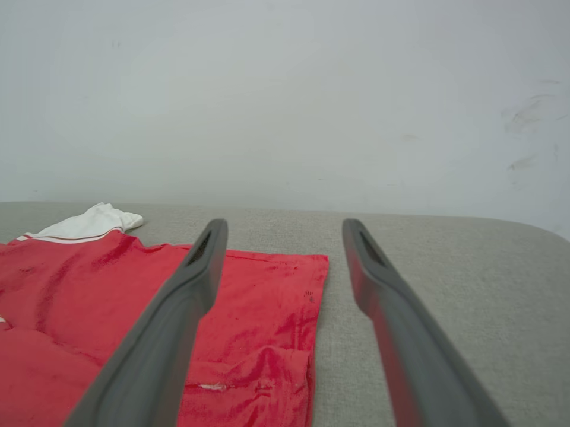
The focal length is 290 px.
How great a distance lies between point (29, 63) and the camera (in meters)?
0.575

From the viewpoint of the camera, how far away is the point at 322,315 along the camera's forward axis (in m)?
0.267

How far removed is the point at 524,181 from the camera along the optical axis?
1.790 feet

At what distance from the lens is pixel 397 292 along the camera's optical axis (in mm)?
76

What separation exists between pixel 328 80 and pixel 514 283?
40.7 centimetres

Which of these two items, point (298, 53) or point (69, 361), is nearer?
point (69, 361)

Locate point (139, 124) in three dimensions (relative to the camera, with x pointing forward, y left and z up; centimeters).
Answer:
(60.5, 30.9, 18.9)

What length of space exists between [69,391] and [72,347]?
0.043 metres

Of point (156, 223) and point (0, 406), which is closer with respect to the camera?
point (0, 406)

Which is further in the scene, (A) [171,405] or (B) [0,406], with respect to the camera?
(B) [0,406]

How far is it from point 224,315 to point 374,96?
444mm

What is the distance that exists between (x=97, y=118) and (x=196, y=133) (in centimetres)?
23.0

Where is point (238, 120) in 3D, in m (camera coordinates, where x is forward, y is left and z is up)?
(0.569, 0.093, 0.184)

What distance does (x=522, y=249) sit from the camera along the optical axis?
0.356 meters

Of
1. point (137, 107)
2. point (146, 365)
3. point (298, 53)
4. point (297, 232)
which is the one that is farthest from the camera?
point (137, 107)

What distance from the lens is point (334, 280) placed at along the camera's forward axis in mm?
305

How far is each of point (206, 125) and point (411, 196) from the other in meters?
0.442

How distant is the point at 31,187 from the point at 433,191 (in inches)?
39.57

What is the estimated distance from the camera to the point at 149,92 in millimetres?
566

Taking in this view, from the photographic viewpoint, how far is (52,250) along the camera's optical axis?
0.360 m

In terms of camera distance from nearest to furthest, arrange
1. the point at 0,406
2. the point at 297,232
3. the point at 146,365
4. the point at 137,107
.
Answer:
the point at 146,365 → the point at 0,406 → the point at 297,232 → the point at 137,107

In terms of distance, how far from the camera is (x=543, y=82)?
460 mm

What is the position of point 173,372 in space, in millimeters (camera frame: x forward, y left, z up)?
(61, 24, -34)
